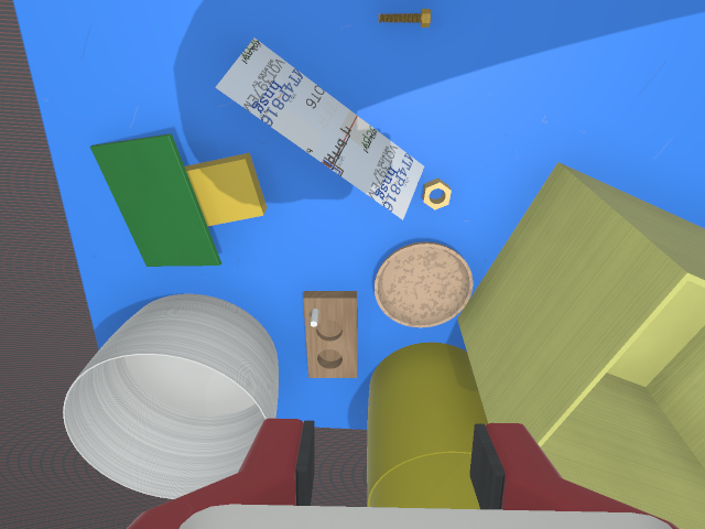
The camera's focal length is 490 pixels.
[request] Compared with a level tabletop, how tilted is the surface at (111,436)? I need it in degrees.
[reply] 87
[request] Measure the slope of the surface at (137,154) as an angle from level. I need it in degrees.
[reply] 18
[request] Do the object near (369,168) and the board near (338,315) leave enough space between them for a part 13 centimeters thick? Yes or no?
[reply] no
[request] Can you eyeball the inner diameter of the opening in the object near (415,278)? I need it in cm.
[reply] 8
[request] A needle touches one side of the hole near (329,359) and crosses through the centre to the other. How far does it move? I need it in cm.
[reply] 2
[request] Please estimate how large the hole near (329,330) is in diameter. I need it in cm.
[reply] 2
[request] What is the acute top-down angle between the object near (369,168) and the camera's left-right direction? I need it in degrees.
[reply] 36
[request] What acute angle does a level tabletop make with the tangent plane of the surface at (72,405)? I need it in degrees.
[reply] 89
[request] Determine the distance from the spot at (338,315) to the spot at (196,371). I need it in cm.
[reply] 15
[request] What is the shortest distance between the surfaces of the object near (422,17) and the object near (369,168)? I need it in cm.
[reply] 6
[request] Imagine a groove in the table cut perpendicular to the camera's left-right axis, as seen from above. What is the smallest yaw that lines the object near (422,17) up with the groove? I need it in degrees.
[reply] 88
